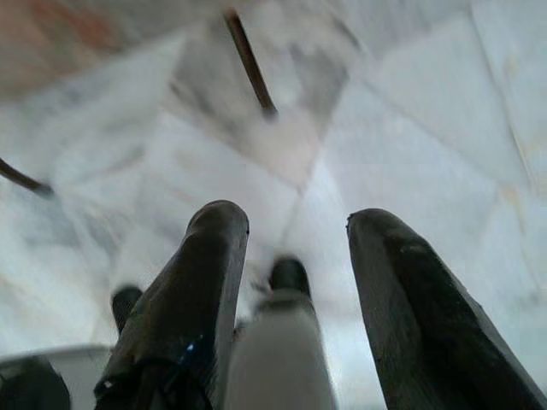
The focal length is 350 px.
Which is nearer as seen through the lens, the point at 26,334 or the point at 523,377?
the point at 523,377

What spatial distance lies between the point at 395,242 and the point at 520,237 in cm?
68.5

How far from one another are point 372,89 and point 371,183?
17.1 cm

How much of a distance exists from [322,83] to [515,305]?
0.534m

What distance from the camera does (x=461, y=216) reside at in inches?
24.35

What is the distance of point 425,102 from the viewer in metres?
0.622

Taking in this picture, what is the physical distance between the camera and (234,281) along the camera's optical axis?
3.07 inches

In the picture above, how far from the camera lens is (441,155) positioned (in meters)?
0.619

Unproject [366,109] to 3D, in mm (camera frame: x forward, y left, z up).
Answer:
(627, -171, 163)

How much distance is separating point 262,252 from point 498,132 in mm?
479

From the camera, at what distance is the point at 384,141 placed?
24.60 inches

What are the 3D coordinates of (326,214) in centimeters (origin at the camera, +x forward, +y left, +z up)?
(63.5, -9.9, -2.9)

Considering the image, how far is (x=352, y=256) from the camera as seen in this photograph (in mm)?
98

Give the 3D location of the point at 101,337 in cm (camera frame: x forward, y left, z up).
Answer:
(65.7, 32.7, -26.6)

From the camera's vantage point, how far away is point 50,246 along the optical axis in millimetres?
671

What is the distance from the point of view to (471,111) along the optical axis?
61.9 centimetres

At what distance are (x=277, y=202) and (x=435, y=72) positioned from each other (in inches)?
14.64

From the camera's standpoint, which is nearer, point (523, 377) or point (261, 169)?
point (523, 377)

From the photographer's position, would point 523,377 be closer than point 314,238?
Yes

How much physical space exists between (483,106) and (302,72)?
13.14 inches

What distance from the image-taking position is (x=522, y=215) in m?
0.612
